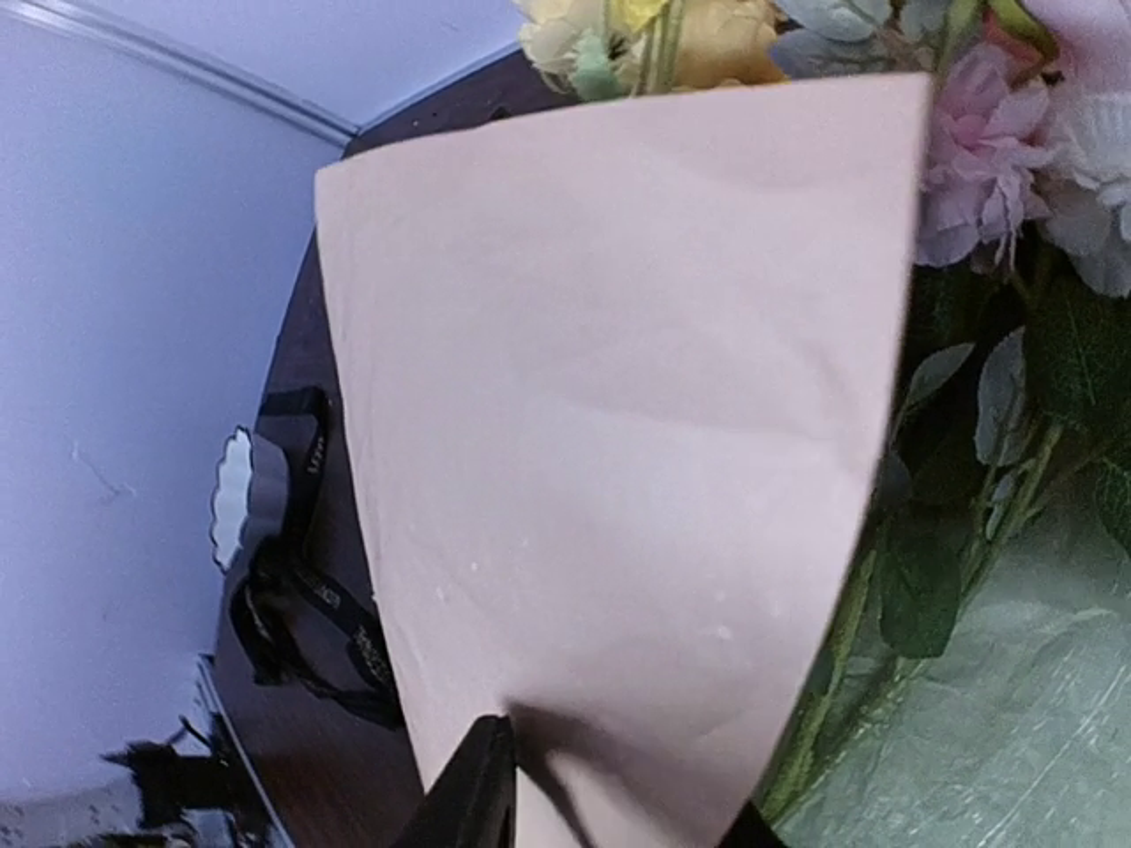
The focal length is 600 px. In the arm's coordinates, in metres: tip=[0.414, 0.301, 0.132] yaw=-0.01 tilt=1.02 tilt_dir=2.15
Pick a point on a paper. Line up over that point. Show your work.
Paper: pixel (619, 317)
Going straight down, the gripper lands at: (584, 741)
Offset right in the image ≈ 0.030 m
Offset up in the image ≈ 0.057 m
Image right, in the arm's axes = (cos(yaw), sin(yaw)) = (cos(-0.01), sin(-0.01)) = (1.000, -0.010)
Image up, in the arm's axes = (-sin(yaw), cos(yaw)) = (0.010, 1.000)
Move = offset right * image right + offset up * image up = 0.030 * (1.000, -0.010) + 0.057 * (0.010, 1.000) = (0.031, 0.057) m
New position = tip + move = (0.414, 0.301) + (0.031, 0.057) = (0.445, 0.358) m
Distance to move = sqrt(0.031^2 + 0.057^2) = 0.065 m
Already lined up (within 0.02 m)? 0.065 >= 0.02, so no
